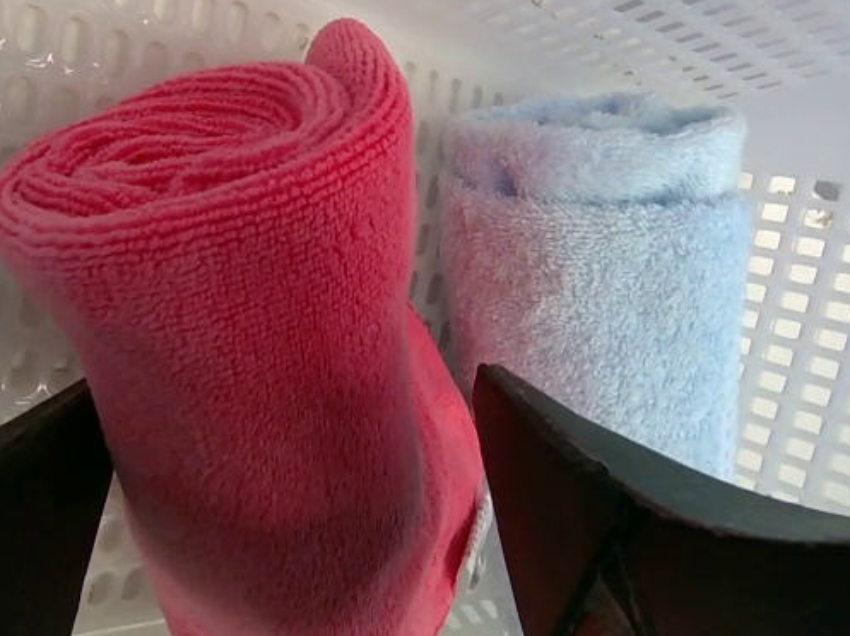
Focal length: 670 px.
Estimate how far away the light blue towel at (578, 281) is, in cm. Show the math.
Real size ≈ 8.2 cm
Edges: (444, 273), (744, 292)
Apparent size = sqrt((744 - 444)^2 + (292 - 273)^2) = 301 px
Depth = focal length * real size / apparent size = 670 * 8.2 / 301 = 18.3 cm
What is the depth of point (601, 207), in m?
0.170
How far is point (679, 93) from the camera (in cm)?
23.8
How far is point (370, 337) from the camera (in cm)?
10.0
